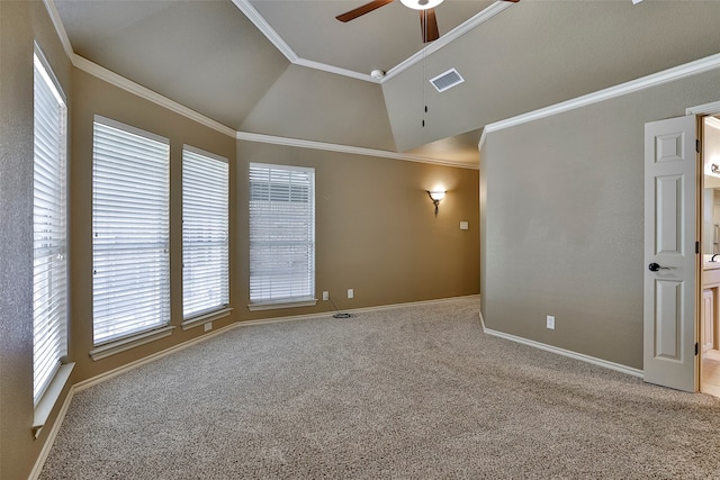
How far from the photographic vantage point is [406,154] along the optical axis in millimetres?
5664

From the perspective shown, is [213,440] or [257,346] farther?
[257,346]

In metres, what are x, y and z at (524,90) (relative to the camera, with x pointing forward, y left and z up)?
(3.49, -1.66, 1.50)

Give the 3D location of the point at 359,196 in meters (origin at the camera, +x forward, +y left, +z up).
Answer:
(5.36, 0.01, 0.68)

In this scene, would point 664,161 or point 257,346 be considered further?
point 257,346

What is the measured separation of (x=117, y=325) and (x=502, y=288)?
13.1 feet

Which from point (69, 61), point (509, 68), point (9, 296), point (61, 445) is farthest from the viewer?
point (509, 68)

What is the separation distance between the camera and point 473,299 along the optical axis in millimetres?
6246

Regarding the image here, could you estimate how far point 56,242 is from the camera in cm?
236

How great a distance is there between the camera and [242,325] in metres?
4.58

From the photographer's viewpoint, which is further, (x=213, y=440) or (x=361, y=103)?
(x=361, y=103)

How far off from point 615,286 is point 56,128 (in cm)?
461

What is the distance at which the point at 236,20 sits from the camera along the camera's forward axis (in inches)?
118

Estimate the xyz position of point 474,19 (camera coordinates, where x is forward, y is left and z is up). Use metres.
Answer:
(3.08, -1.01, 1.96)

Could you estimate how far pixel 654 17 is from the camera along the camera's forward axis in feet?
8.09

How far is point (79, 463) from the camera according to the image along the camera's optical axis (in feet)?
6.08

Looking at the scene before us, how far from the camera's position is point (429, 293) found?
596cm

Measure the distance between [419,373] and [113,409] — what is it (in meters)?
2.31

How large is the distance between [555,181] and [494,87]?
1165 millimetres

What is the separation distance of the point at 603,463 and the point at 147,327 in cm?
366

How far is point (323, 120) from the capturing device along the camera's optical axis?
468 centimetres

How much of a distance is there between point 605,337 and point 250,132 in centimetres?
459

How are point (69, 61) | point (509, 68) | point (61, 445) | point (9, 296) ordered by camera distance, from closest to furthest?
point (9, 296) → point (61, 445) → point (69, 61) → point (509, 68)
